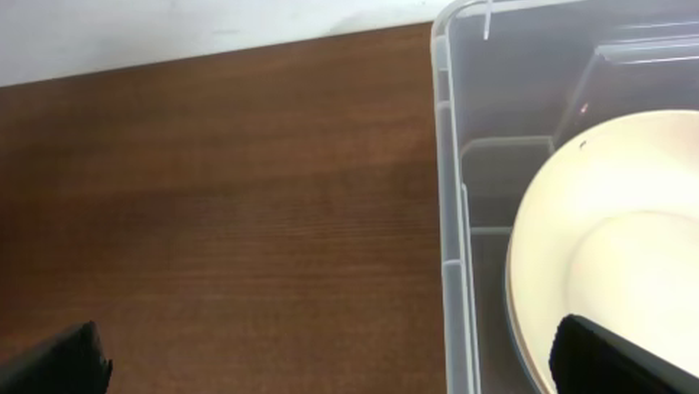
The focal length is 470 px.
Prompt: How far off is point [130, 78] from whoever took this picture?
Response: roughly 479 mm

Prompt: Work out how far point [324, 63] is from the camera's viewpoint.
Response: roughly 440 mm

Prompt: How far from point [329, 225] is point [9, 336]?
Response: roughly 275 mm

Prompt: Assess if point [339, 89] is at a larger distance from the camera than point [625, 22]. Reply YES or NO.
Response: YES

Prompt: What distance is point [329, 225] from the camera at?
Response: roughly 366 mm

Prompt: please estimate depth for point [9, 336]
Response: roughly 372 mm

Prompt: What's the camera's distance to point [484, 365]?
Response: roughly 303 mm

